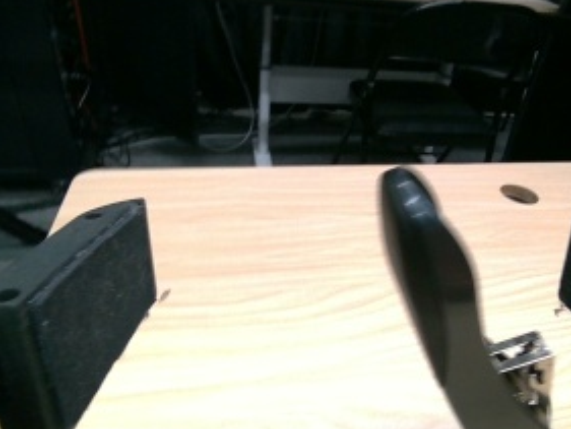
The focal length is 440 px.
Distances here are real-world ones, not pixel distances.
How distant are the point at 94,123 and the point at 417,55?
130.3 cm

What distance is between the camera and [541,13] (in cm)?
111.7

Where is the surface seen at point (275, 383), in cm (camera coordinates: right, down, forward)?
(-0.7, 12.0, 31.3)

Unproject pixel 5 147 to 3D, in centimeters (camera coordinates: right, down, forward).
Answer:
(-87.4, -21.0, 145.5)

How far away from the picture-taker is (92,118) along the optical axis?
72.75 inches

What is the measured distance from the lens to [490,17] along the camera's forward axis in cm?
108.6

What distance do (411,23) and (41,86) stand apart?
1.09 meters

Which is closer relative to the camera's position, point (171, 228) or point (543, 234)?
point (171, 228)

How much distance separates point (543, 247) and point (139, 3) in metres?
1.56

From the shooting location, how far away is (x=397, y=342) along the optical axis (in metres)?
0.35

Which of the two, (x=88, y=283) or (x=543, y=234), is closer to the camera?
(x=88, y=283)

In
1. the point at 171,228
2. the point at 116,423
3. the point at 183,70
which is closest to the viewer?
the point at 116,423

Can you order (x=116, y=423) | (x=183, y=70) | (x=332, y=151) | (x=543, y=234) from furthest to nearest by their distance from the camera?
(x=332, y=151) > (x=183, y=70) > (x=543, y=234) > (x=116, y=423)

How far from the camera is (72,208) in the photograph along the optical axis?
47.1cm

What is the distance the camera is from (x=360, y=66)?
1.99 metres

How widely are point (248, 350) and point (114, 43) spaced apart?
1752 mm

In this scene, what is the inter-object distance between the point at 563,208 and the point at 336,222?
1.014 feet

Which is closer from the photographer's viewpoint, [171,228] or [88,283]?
[88,283]

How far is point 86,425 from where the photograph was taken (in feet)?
0.94

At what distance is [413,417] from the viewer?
29.4 cm

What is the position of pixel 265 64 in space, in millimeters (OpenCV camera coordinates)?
(-70, -547, 1615)

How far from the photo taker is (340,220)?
1.573ft

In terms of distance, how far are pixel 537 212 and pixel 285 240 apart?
32.4 centimetres
